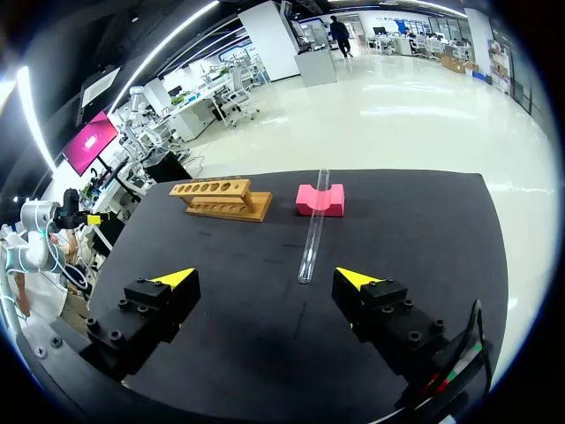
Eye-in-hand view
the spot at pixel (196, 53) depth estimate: 169.2 in.
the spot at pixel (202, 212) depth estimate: 17.4 in.
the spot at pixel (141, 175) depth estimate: 93.2 in.
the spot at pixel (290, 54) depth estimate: 140.4 in.
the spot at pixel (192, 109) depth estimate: 132.1 in.
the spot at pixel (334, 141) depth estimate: 70.5 in.
